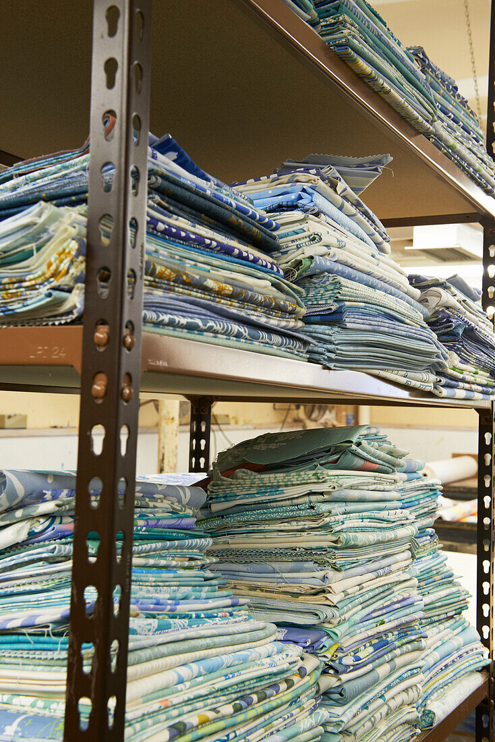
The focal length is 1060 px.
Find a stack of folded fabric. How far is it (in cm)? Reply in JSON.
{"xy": [441, 611], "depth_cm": 208.5}
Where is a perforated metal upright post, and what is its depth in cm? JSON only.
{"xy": [199, 434], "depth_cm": 229.7}
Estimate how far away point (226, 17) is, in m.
1.54
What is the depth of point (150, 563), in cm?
154.8
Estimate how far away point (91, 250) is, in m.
1.36
